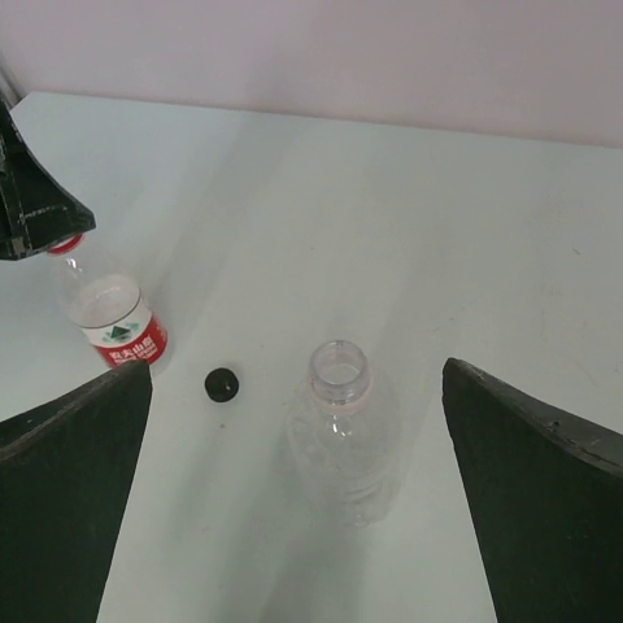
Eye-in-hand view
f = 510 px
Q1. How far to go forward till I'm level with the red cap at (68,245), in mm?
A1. 184 mm

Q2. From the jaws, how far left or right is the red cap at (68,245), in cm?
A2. left by 16.2 cm

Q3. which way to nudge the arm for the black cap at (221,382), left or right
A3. left

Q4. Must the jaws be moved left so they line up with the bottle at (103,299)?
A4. yes

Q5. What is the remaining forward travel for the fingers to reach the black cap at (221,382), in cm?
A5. 16.0 cm

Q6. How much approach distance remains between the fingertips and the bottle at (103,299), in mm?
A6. 179 mm

